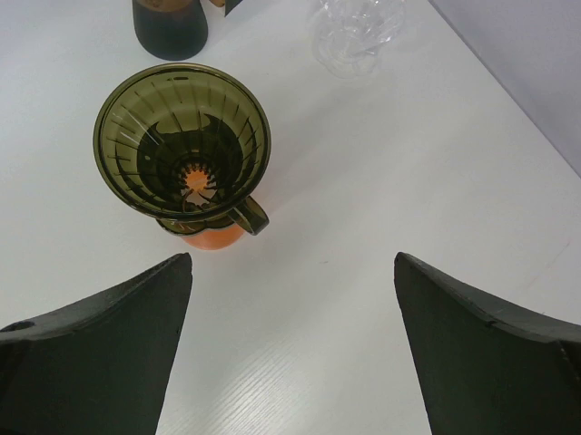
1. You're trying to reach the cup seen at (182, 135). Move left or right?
left
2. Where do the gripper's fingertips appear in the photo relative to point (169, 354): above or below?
Above
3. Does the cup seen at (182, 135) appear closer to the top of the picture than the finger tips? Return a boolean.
True
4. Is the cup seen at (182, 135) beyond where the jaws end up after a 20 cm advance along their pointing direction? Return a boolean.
False
